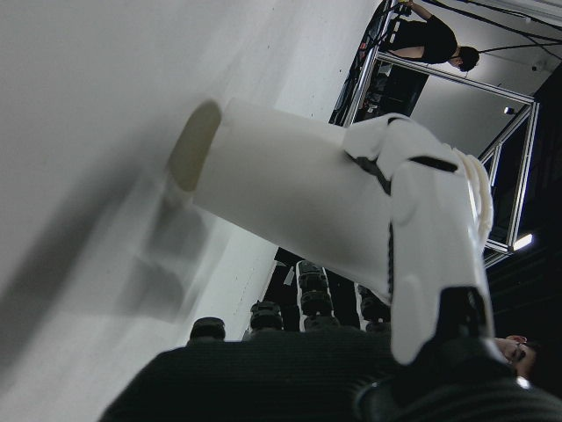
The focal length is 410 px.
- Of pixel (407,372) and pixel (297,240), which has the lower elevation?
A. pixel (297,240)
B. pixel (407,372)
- A.
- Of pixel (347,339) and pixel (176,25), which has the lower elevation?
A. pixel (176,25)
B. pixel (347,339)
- A.
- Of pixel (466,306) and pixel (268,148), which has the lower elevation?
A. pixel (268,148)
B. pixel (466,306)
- A.
